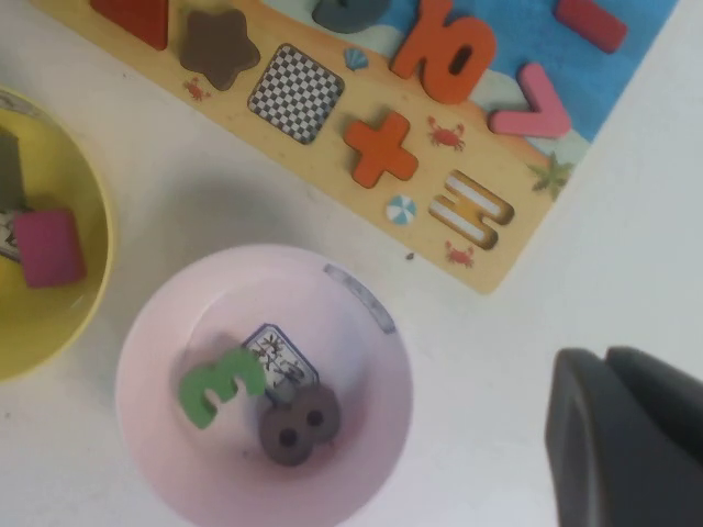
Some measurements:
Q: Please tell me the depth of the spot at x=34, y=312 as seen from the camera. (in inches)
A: about 12.3 inches
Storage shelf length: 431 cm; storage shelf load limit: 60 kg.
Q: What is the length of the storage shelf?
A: The storage shelf is 431 cm long.
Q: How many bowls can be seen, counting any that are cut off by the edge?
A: Two bowls
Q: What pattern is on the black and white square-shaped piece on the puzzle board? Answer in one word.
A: Checkered
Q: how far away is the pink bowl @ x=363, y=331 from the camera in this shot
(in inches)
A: about 12.3 inches
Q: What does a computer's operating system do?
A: It manages the computer's hardware and lets other programs run on it.
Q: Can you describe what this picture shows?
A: A colourful beach-themed puzzle board sits on a white surface near a pink bowl and a yellow bowl that hold small puzzle pieces, with part of a dark gripper at the lower right.
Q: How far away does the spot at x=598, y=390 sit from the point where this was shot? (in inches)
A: about 3.8 inches
